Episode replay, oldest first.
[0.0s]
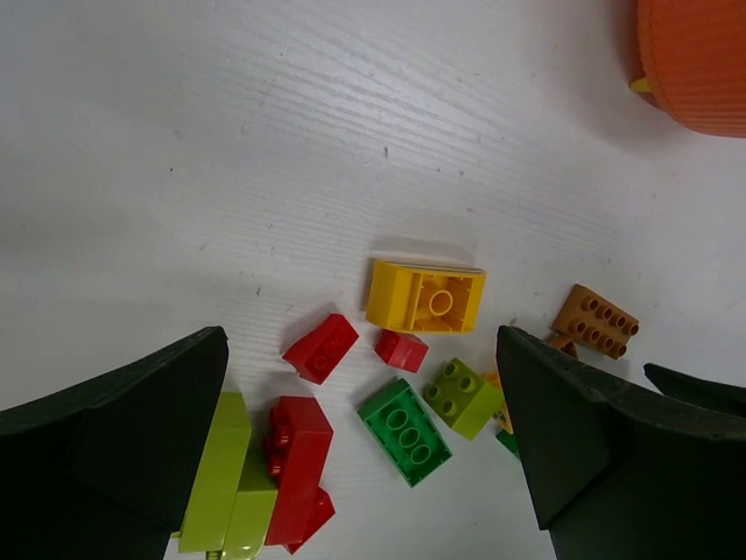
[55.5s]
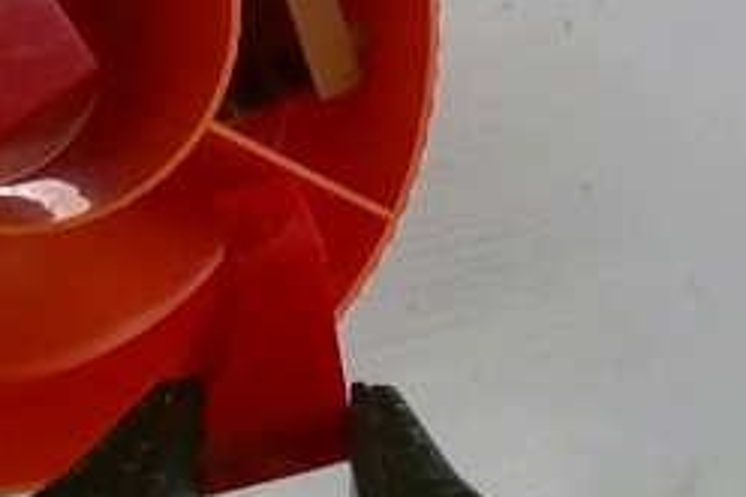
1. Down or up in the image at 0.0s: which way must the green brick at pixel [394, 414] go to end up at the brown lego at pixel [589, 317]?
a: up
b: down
a
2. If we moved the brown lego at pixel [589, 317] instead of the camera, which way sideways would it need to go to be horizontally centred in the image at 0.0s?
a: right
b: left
b
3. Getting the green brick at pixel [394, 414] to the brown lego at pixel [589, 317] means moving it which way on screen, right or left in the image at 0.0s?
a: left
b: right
b
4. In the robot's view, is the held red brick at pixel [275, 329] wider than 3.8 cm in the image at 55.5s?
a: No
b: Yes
a
